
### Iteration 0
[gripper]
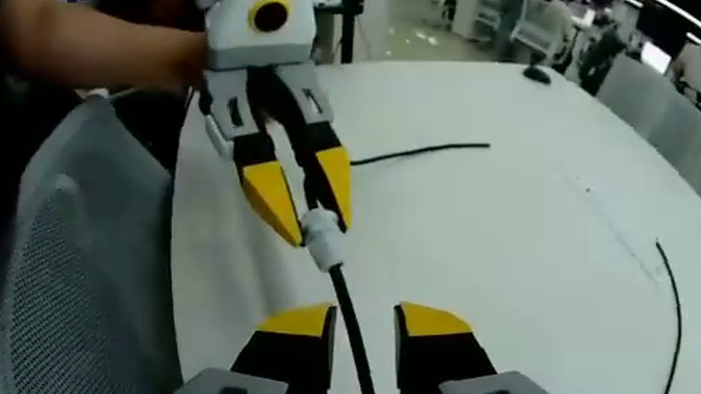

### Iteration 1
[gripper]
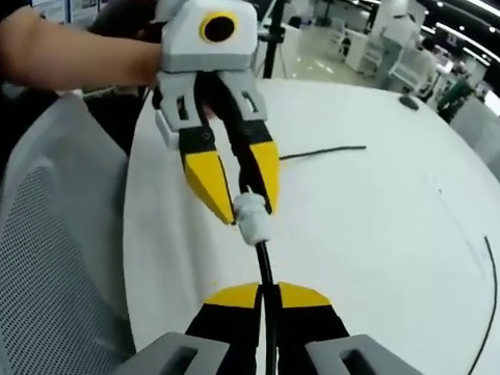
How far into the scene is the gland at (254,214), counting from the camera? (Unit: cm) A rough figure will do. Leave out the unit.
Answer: 13
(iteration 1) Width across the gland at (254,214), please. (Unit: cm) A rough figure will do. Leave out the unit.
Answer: 2
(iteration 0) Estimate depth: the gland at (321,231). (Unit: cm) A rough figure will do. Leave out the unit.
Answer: 15
